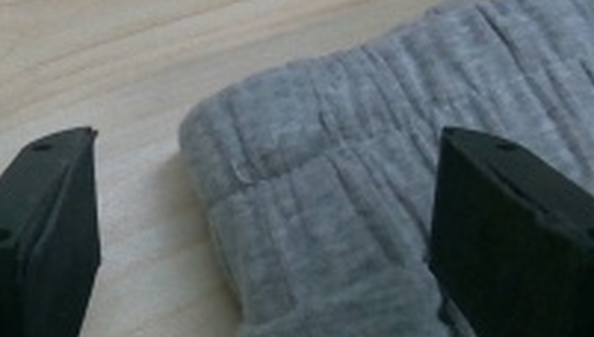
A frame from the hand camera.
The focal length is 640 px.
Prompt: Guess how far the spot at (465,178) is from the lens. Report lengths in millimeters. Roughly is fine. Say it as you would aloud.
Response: ninety-one millimetres

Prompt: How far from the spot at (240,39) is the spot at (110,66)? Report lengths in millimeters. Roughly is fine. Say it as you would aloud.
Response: thirty-four millimetres

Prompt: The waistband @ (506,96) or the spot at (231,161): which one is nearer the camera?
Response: the spot at (231,161)

